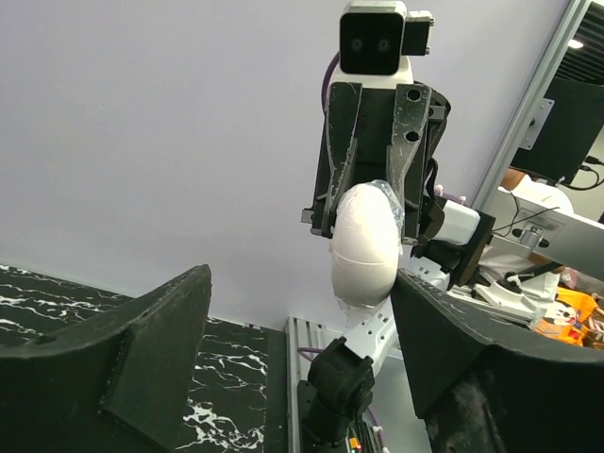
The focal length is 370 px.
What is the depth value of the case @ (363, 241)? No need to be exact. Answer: 125 millimetres
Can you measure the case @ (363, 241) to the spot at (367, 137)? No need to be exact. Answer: 136 millimetres
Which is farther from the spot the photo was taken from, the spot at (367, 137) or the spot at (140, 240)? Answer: the spot at (140, 240)
